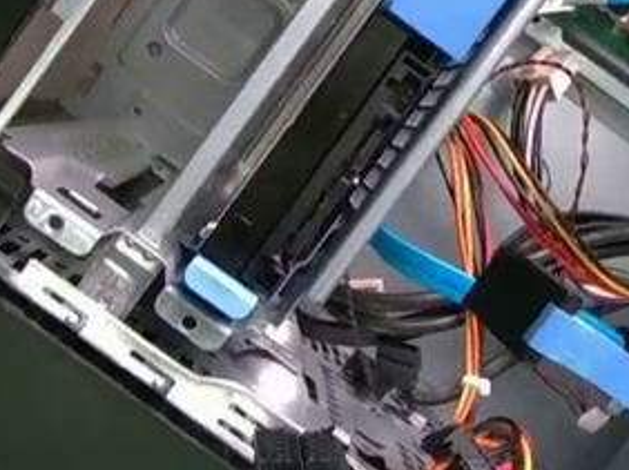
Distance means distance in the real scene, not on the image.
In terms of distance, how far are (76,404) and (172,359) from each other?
0.83 inches

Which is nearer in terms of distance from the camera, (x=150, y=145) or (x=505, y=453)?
(x=505, y=453)

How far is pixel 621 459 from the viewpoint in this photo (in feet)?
1.135

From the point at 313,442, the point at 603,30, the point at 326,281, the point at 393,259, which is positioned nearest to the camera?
the point at 313,442

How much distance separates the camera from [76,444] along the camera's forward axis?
18.1 cm

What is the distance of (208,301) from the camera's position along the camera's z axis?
192mm

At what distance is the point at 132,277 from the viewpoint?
0.197 meters

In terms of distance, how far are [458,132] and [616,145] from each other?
0.082 metres

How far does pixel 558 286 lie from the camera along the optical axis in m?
0.149

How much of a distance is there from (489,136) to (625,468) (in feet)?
0.462

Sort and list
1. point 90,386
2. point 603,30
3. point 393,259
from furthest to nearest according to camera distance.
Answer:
1. point 603,30
2. point 393,259
3. point 90,386

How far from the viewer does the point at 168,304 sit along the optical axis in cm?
19.2

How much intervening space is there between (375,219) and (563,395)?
0.187 meters

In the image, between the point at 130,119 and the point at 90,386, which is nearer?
the point at 90,386

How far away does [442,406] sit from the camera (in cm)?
34.3

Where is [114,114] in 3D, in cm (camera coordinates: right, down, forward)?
(-7.8, -4.7, 33.5)

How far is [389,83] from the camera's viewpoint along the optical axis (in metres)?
0.191

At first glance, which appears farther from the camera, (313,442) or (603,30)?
(603,30)

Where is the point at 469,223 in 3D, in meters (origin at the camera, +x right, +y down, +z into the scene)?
(0.048, -0.004, 0.282)

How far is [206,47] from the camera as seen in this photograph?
33.4 cm

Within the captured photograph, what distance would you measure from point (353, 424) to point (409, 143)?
0.279 ft

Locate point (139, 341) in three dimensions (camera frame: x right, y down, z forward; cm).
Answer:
(-3.6, 2.2, 18.3)

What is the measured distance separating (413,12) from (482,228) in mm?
112
